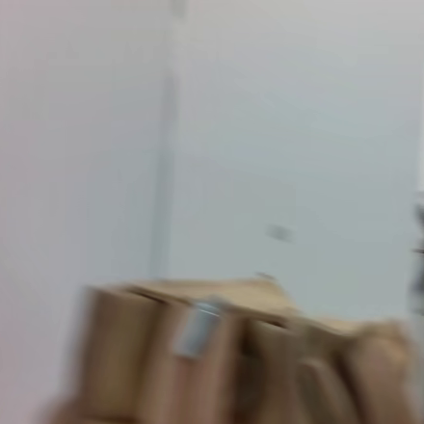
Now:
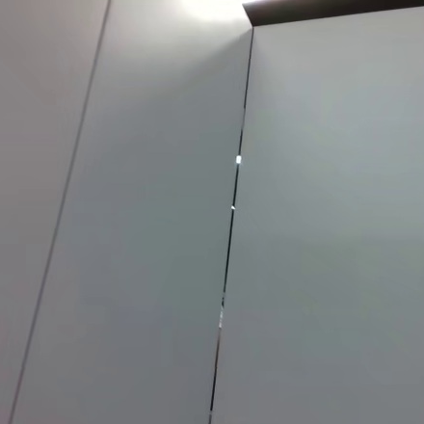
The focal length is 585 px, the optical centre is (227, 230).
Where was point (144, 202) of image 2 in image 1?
out of view
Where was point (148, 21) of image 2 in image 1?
out of view
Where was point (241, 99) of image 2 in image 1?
out of view
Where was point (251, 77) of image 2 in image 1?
out of view
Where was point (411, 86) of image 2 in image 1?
out of view
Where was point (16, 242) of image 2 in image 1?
out of view
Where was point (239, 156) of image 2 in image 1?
out of view
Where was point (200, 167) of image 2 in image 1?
out of view
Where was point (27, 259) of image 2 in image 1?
out of view
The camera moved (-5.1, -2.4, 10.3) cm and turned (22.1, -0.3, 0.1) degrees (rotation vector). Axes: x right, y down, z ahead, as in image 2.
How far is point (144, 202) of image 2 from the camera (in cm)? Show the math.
Same point in image 1: out of view, so can't triangulate
Depth by eye ≈ 73.3 cm
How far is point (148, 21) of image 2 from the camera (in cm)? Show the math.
Same point in image 1: out of view, so can't triangulate
Depth by eye ≈ 76.6 cm
